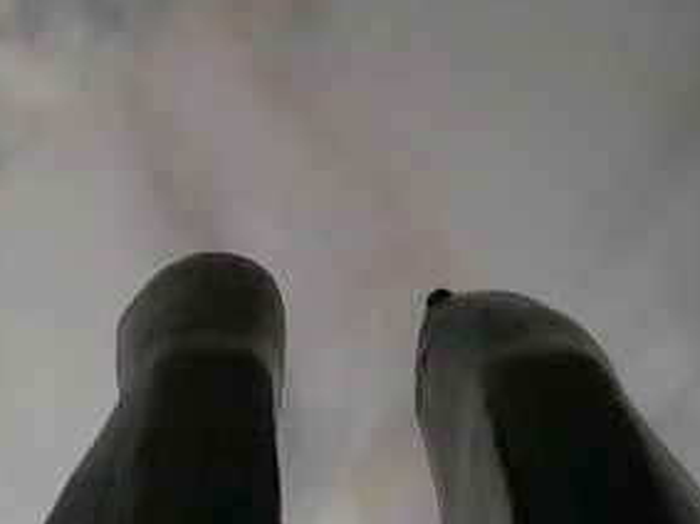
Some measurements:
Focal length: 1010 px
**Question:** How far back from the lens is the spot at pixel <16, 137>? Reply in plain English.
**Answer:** 24.7 inches.

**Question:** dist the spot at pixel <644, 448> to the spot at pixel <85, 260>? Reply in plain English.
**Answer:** approx 23.0 inches

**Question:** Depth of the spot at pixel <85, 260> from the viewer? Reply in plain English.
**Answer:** The depth is 24.6 inches.

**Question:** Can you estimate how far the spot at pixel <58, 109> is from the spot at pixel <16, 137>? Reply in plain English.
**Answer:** roughly 1.3 inches

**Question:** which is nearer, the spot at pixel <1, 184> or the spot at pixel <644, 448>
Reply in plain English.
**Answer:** That would be the spot at pixel <644, 448>.

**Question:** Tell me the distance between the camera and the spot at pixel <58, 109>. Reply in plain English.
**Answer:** Maybe 24.8 inches.

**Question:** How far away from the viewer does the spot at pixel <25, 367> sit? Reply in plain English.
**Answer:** The spot at pixel <25, 367> sits about 24.3 inches away.

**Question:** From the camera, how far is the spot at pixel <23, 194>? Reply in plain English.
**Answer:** The depth is 24.6 inches.

